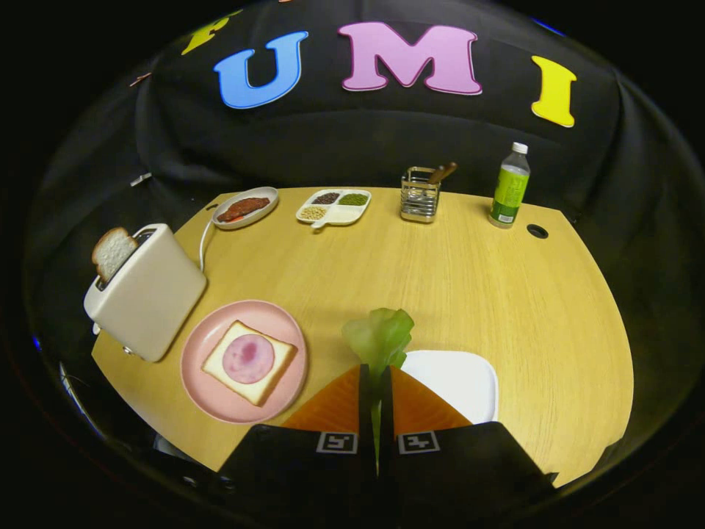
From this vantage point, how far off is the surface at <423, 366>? about 10.0 inches
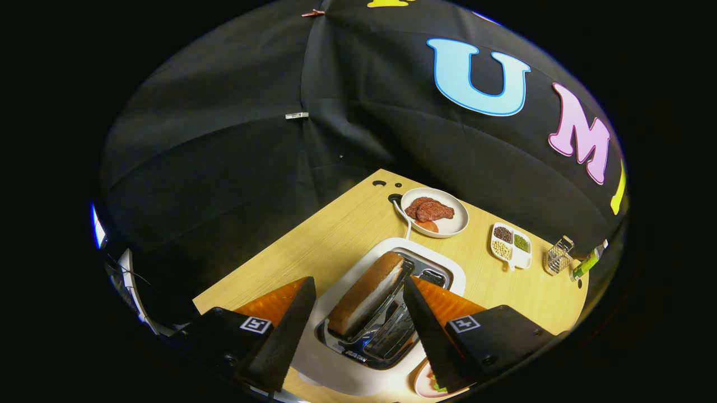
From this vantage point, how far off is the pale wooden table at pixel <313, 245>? about 15.7 inches
